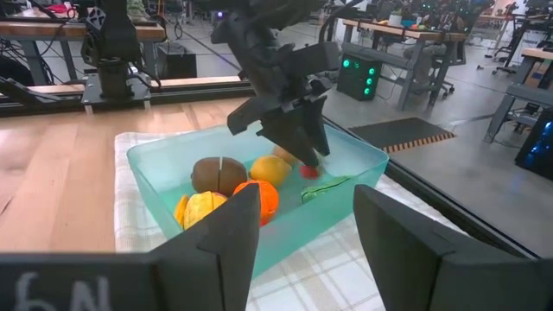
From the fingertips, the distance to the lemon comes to 24.3 centimeters.
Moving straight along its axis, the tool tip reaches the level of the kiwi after 19.6 centimeters.
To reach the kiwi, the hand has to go left.
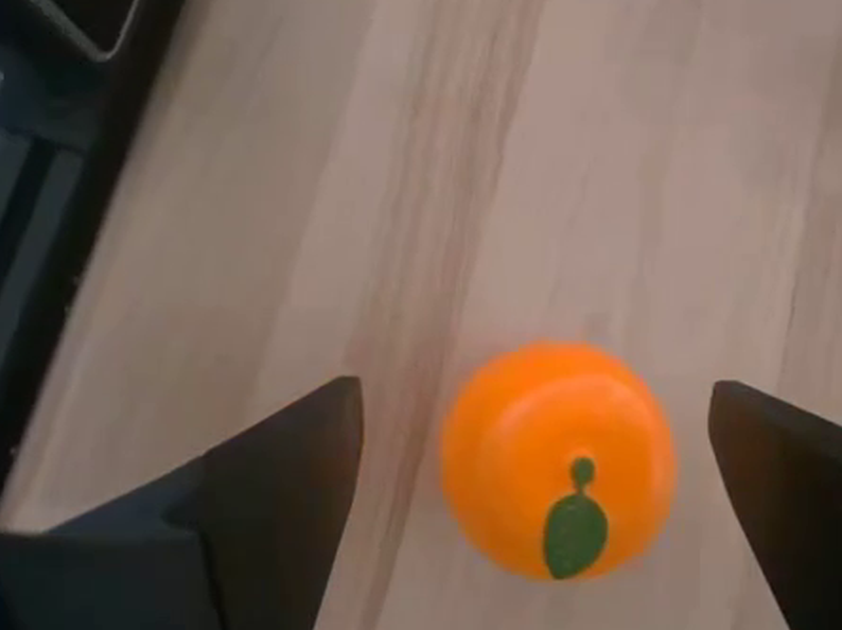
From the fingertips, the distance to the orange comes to 1.5 centimeters.
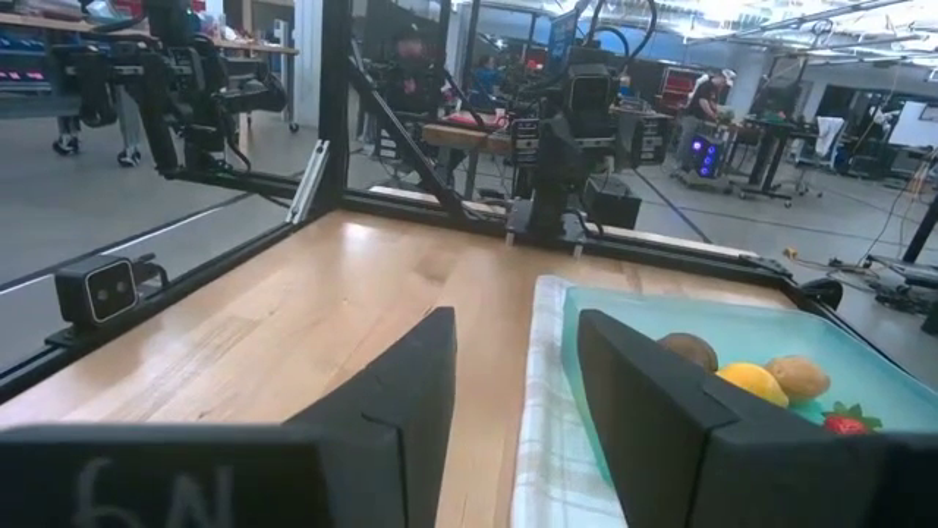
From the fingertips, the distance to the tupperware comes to 42.7 centimeters.
